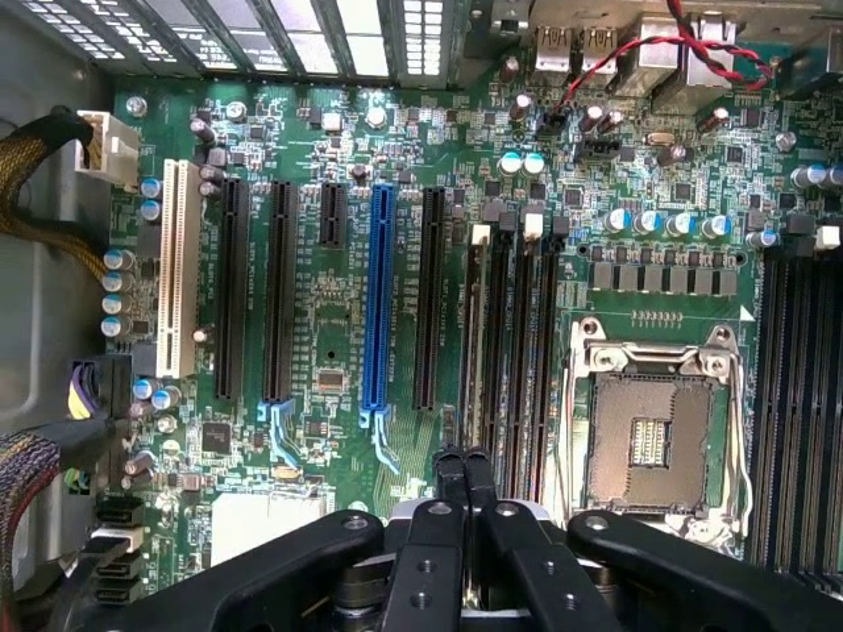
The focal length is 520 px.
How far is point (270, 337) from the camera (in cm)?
20.6
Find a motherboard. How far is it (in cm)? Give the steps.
Pixel: (373, 277)
Edge pixels: (110, 335), (760, 317)
Size in the image = √((760 − 110)² + (335 − 317)²) = 650 px
Actual size ≈ 26.7 cm
Distance from the camera = focal length × actual size ÷ size in the image = 520 × 26.7 ÷ 650 = 21.4 cm
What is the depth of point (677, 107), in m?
0.20
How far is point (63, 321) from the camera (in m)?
0.20
